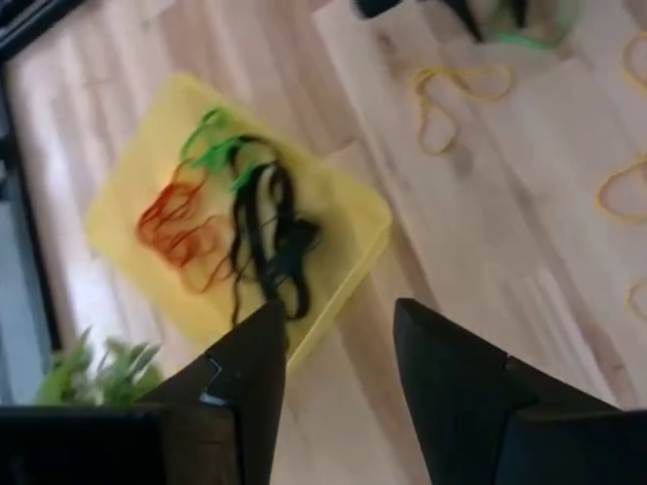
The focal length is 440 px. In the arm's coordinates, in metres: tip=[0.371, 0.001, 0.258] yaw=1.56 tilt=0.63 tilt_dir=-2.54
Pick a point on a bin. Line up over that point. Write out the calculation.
Bin: at (131, 214)
Where the gripper would land: (450, 316)
Offset right in the picture ≈ -0.330 m
Offset up in the picture ≈ 0.111 m
Picture right, in the arm's axes = (cos(yaw), sin(yaw)) = (cos(1.56), sin(1.56)) = (0.011, 1.000)
Picture up, in the arm's axes = (-sin(yaw), cos(yaw)) = (-1.000, 0.011)
Move = offset right · picture right + offset up · picture up = -0.330 · (0.011, 1.000) + 0.111 · (-1.000, 0.011) = (-0.115, -0.329) m
Target = tip + move = (0.371, 0.001) + (-0.115, -0.329) = (0.256, -0.328) m
Length of the move = √((-0.115)² + (-0.329)²) = 0.349 m
Lined up to begin with (within 0.02 m)? 0.349 ≥ 0.02, so no
